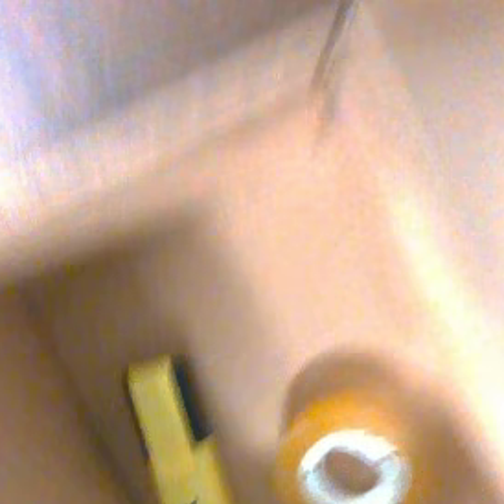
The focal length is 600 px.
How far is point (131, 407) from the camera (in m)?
0.238
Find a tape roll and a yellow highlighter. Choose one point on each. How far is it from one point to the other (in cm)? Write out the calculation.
Tape roll: at (354, 425), depth ≈ 23.4 cm
Yellow highlighter: at (173, 425), depth ≈ 23.5 cm
Offset across the image ≈ 7.1 cm
Depth offset = 23.5 - 23.4 = 0.1 cm
Total distance = √(offset across the image² + depth offset²) = √(7.1² + 0.1²) = 7.1 cm
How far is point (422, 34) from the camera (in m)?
0.228
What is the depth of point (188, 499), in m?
0.239
